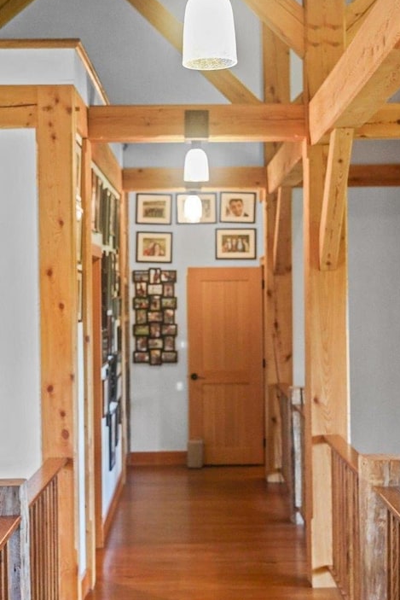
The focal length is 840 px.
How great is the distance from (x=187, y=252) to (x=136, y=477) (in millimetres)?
2368

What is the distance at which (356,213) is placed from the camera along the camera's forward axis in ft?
22.4

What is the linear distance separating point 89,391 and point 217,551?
1.54 metres

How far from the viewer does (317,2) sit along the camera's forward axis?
497cm

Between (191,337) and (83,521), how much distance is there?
4197 millimetres

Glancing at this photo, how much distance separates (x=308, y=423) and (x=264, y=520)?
1802mm

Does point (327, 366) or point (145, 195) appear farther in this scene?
point (145, 195)

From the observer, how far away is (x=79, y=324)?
186 inches

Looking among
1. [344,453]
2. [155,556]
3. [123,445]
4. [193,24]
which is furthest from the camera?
[123,445]

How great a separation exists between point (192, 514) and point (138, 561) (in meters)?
1.27

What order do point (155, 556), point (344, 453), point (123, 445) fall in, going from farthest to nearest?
point (123, 445)
point (155, 556)
point (344, 453)

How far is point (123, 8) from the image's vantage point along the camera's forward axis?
26.1 feet

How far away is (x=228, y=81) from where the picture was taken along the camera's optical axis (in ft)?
23.3

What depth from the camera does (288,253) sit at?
24.4 ft

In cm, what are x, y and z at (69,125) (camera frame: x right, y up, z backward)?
(-66, 88, -424)

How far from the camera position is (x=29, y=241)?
4.26 m

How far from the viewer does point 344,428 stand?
4.91 meters

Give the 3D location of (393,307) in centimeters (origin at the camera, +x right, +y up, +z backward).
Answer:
(158, -6, -690)

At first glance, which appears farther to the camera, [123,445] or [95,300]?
[123,445]

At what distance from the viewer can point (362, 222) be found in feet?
22.5

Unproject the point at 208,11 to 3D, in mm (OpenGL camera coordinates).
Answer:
(26, 882, -2554)

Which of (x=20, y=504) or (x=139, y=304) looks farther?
(x=139, y=304)

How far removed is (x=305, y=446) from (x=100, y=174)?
234 cm
